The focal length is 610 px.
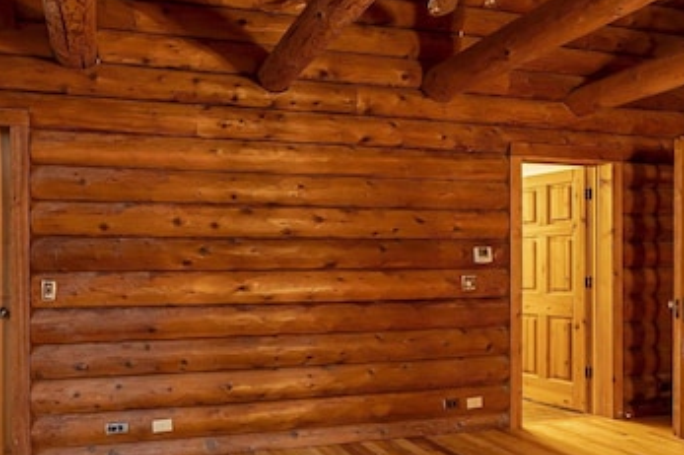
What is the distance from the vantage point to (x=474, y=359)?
4.82 metres

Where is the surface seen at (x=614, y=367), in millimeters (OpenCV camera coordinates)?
(2279, 1197, 5223)

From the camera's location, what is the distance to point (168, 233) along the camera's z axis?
13.2 feet

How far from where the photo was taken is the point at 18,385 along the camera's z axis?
360 cm

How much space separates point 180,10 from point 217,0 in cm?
27

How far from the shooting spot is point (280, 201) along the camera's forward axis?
170 inches

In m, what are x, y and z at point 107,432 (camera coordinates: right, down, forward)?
(-1.55, 1.35, 3.77)

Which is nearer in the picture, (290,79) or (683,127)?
(290,79)

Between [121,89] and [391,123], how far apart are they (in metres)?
1.94

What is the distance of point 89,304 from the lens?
381cm

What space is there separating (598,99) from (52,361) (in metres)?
4.39

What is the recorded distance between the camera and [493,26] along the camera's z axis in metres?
5.07

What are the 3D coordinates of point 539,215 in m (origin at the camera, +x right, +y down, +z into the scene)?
(1.89, -0.09, 6.11)

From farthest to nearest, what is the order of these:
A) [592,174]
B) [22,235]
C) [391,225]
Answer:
[592,174] → [391,225] → [22,235]

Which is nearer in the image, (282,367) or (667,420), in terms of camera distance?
(282,367)

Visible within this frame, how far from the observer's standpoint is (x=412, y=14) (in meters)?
4.81

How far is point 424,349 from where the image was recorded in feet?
15.3

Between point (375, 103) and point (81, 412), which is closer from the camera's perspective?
point (81, 412)

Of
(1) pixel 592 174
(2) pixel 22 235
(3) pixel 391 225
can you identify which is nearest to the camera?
(2) pixel 22 235

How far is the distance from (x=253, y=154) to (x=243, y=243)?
2.04ft

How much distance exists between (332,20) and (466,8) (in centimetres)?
208

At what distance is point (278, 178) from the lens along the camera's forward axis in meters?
4.33

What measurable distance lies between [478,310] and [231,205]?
6.96 ft
